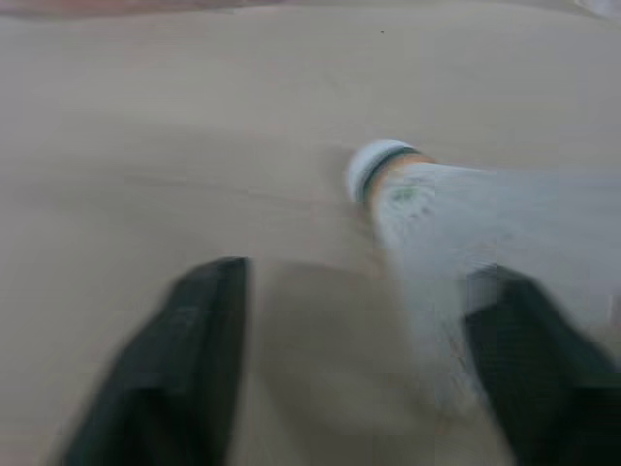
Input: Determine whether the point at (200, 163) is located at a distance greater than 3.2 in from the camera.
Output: Yep
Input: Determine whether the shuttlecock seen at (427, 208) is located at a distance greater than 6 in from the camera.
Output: Nope
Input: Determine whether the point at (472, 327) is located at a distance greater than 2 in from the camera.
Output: Yep
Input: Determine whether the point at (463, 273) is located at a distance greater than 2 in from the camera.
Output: Yep
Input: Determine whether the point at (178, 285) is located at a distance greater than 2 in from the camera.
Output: Yep
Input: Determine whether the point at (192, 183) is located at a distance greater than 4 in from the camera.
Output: Yep
